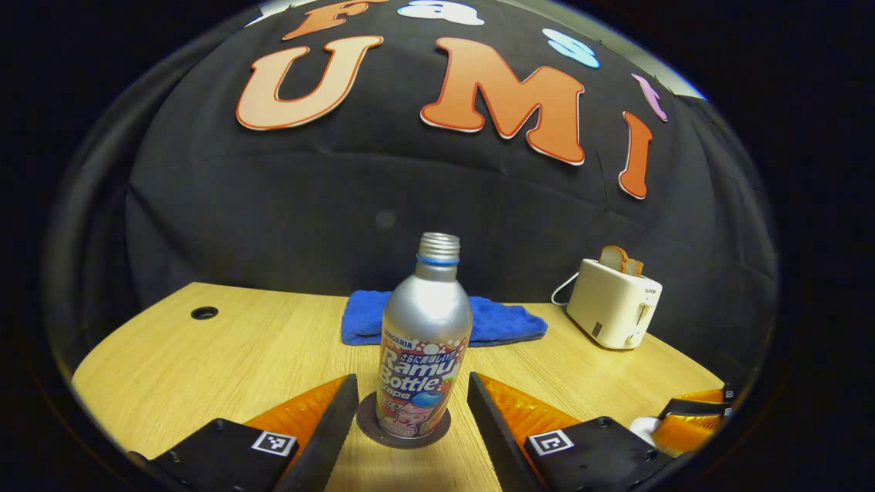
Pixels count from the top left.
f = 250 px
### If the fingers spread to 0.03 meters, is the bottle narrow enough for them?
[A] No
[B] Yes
A

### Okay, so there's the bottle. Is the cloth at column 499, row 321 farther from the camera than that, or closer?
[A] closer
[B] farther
B

